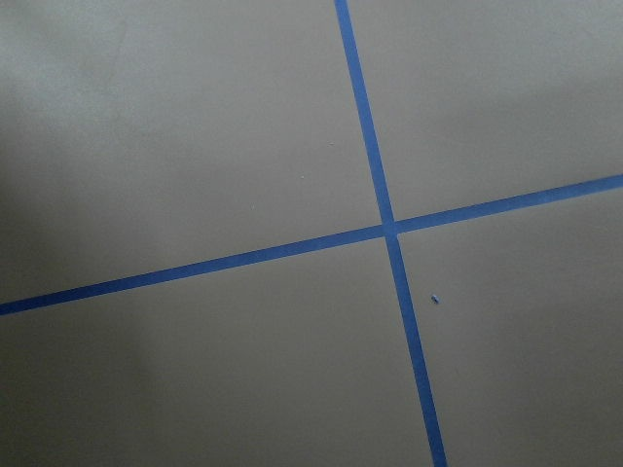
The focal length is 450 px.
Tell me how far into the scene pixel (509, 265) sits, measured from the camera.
Depth: 349 mm.
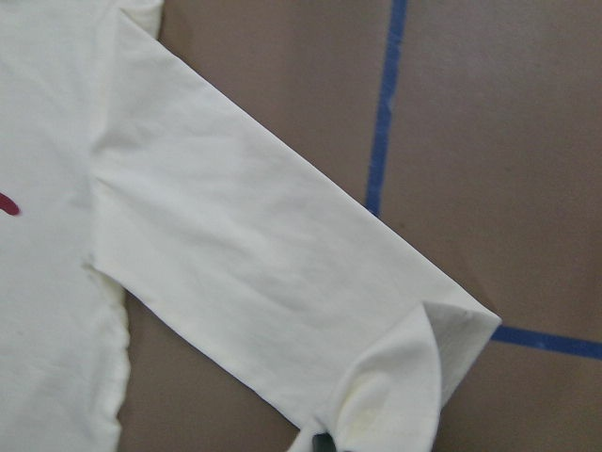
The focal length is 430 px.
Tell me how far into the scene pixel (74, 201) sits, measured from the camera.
Depth: 321 mm.
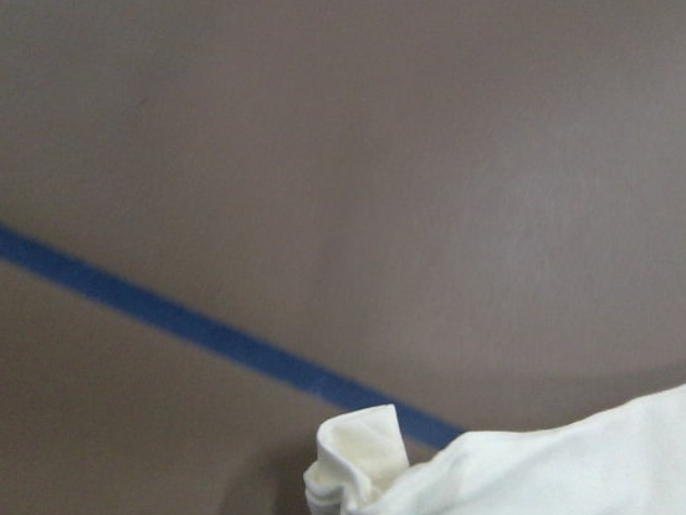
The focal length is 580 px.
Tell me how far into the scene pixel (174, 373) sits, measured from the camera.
Depth: 189 mm.
